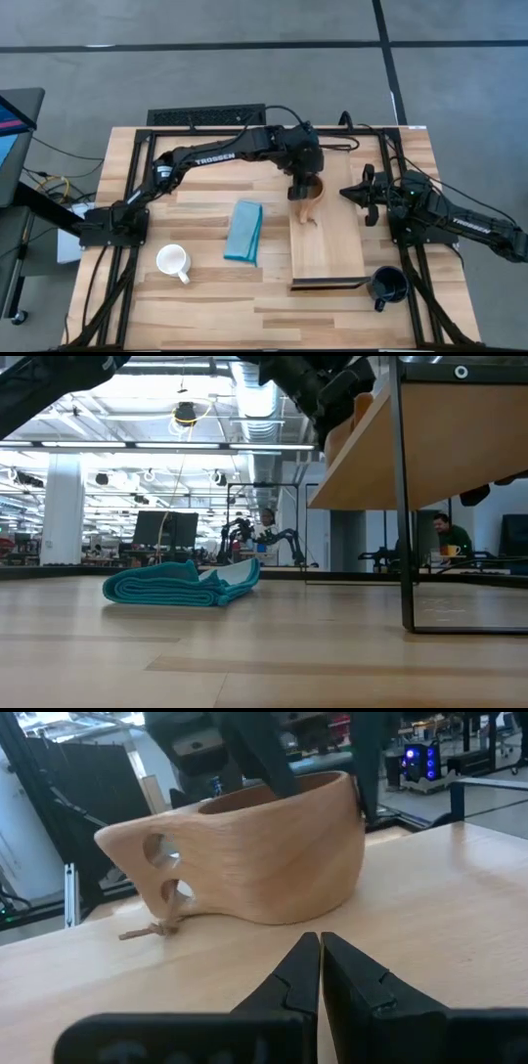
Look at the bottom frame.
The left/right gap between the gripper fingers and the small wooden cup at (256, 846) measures 1.0in left.
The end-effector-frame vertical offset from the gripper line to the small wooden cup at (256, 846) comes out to 0.9in up.
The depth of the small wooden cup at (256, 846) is 5.7in.
